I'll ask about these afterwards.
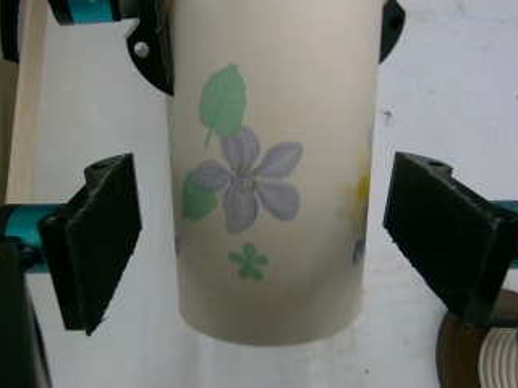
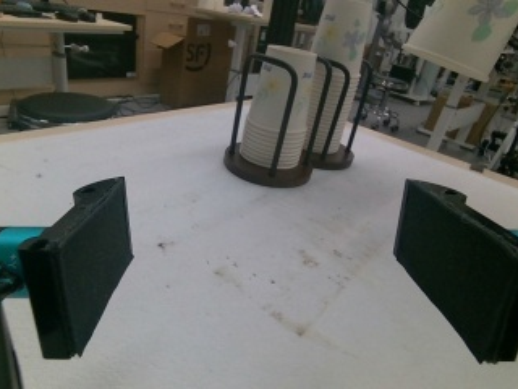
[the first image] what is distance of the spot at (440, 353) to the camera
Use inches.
It's 9.5 in away.
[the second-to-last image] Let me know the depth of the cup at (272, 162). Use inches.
The depth is 3.7 in.
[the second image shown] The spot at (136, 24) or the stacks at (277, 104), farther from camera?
The spot at (136, 24) is the more distant one.
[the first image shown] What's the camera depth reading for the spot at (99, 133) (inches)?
Around 8.6 in.
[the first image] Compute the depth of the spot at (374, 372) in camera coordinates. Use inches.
8.9 in, roughly.
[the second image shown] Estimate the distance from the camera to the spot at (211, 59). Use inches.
That's 107.7 in.
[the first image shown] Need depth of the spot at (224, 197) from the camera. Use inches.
It's 3.7 in away.
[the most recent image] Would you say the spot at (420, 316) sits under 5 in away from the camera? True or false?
False.
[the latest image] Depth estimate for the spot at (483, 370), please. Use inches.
Somewhere near 8.8 in.
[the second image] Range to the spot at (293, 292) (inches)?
Depth: 9.8 in.
